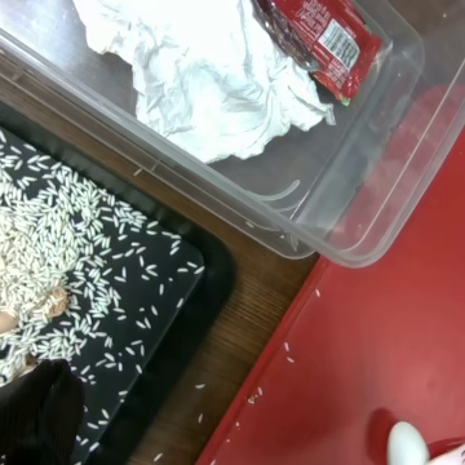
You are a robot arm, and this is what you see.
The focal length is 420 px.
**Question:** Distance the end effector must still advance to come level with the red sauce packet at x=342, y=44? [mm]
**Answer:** 227

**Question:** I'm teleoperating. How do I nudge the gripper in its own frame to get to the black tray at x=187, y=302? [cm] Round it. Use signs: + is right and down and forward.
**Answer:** -6, 8, 15

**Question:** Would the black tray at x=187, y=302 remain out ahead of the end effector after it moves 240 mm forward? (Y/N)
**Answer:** N

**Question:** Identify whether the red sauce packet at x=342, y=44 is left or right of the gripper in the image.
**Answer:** right

